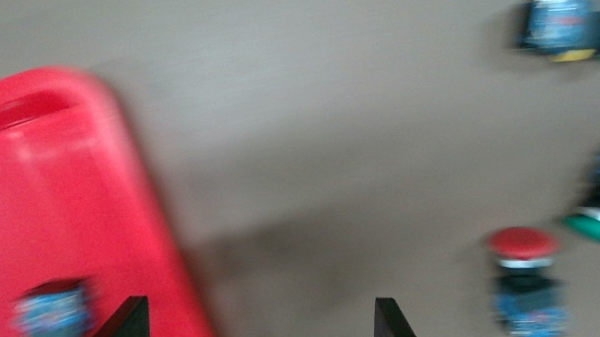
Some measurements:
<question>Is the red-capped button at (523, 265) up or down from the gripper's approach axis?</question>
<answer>down</answer>
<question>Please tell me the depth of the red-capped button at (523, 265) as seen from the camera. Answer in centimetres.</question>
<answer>approx. 27.6 centimeters</answer>
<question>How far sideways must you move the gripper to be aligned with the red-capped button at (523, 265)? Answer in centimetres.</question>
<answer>right: 18.2 centimeters</answer>
